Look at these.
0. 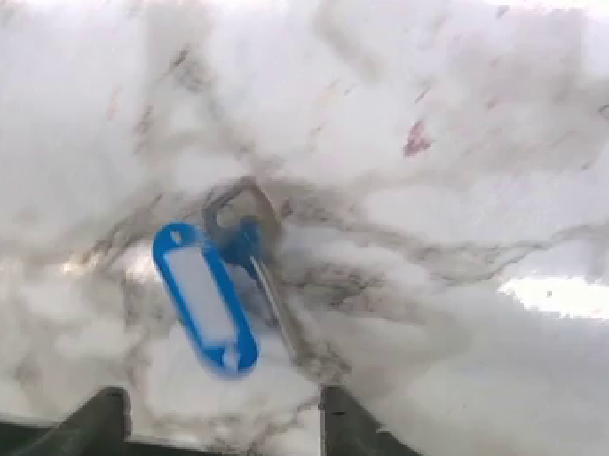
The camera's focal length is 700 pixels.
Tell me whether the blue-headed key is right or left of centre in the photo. left
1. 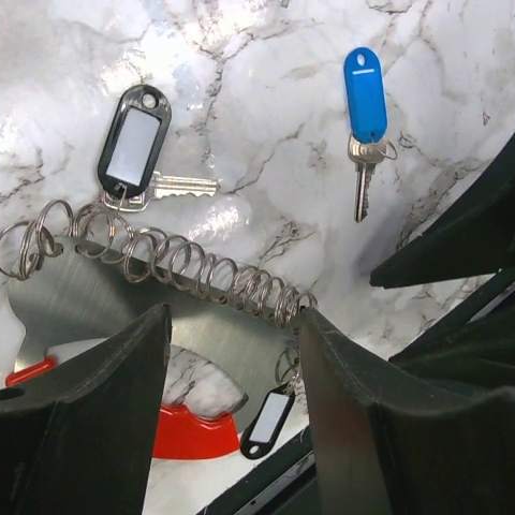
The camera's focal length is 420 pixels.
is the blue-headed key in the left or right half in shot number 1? right
